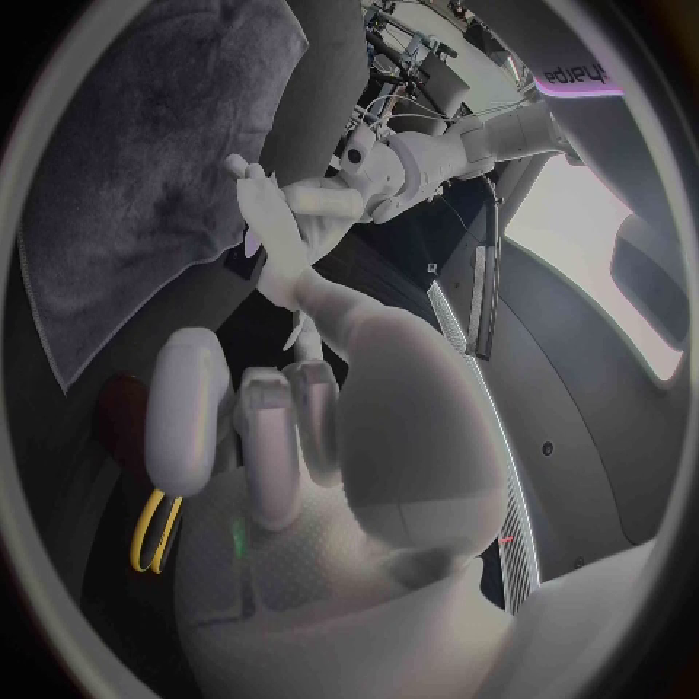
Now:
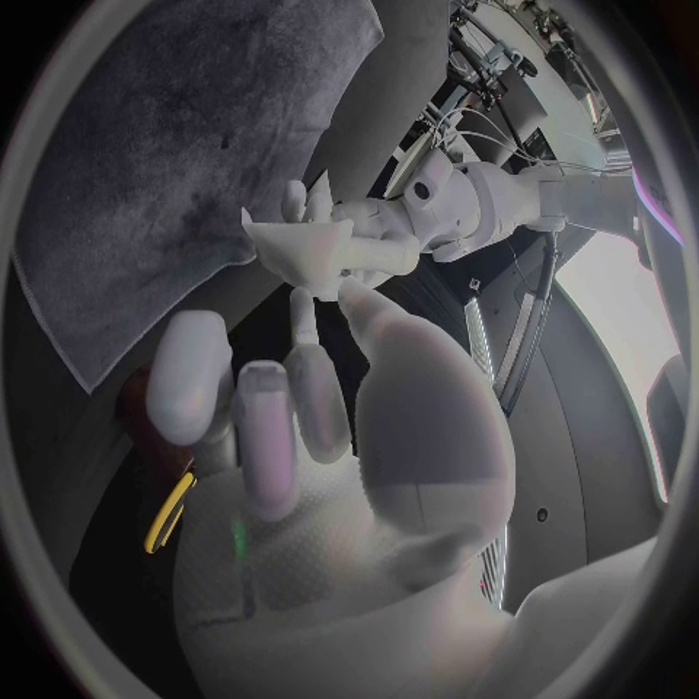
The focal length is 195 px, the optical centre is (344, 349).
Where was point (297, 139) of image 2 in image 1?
[246, 140]
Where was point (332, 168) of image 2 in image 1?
[279, 170]
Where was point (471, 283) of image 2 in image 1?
[428, 267]
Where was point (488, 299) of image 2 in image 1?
[447, 276]
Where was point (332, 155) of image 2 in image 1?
[278, 158]
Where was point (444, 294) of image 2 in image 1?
[406, 286]
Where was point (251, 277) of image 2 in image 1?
[216, 283]
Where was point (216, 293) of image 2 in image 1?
[185, 295]
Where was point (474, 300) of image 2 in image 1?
[434, 283]
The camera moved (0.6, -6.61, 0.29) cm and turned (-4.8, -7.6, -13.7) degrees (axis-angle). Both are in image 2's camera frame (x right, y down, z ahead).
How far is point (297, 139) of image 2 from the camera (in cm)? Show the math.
In image 1: (246, 140)
Lens distortion: too large to triangulate
Depth by eye ≈ 17.3 cm
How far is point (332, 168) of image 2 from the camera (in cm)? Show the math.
In image 1: (279, 170)
Lens distortion: too large to triangulate
Depth by eye ≈ 29.3 cm
